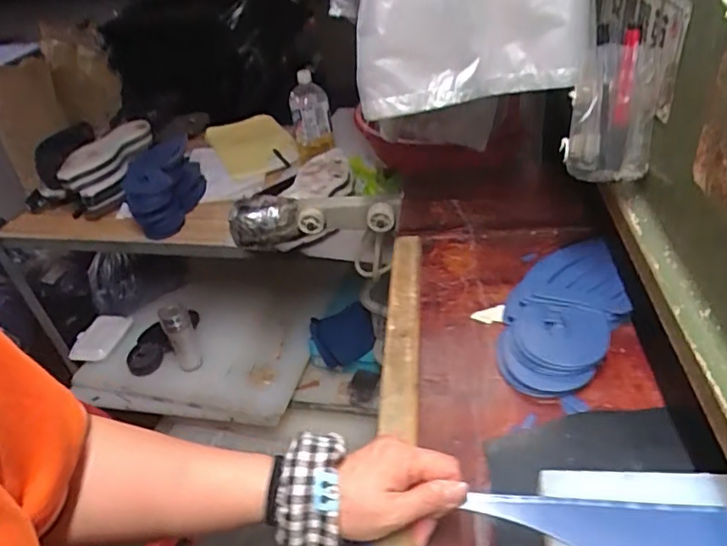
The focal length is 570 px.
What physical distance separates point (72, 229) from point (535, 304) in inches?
44.87

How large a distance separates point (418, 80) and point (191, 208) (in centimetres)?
83.8

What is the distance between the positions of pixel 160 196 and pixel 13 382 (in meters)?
0.94

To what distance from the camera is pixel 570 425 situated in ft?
1.63

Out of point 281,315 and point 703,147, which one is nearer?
point 703,147

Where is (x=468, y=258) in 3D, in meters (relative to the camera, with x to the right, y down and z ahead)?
(0.131, -0.019, 0.715)

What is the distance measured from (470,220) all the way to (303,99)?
618 mm

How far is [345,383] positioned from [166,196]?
66.7 cm

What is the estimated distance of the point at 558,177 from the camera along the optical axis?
86.4cm

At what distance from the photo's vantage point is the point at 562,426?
1.629 ft

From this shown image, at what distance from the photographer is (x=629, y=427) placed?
1.595 feet

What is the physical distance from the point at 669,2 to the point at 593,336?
309 millimetres

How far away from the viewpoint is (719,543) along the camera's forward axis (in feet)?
1.21

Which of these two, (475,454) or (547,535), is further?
(475,454)

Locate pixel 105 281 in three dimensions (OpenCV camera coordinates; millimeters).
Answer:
(-755, 26, 1668)

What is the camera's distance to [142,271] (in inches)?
65.24

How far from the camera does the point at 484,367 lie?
558 mm

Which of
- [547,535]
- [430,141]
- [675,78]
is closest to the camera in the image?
[547,535]

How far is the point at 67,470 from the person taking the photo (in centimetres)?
34.6

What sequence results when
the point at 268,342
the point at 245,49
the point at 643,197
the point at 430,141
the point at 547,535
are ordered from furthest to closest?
the point at 245,49
the point at 268,342
the point at 430,141
the point at 643,197
the point at 547,535

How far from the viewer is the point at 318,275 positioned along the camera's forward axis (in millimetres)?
1539

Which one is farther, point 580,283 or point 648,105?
point 580,283

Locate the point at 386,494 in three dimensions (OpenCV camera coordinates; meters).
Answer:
(0.016, 0.152, 0.391)
